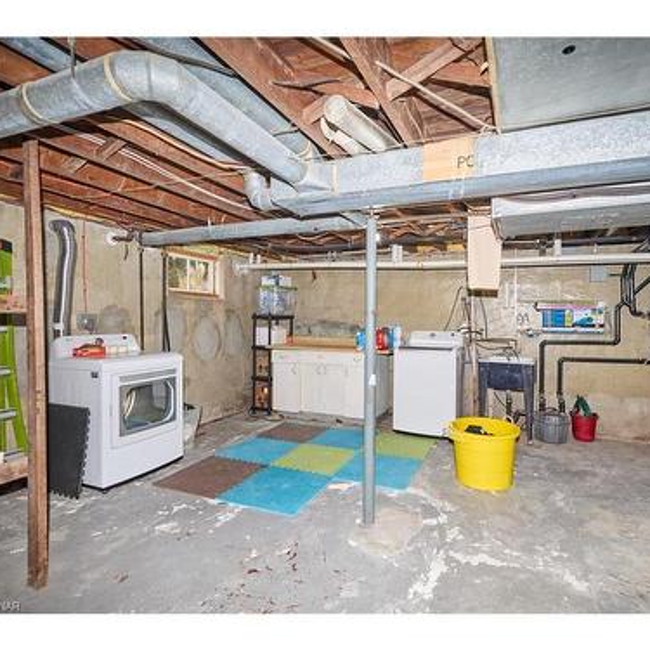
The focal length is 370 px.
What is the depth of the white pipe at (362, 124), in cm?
184.0
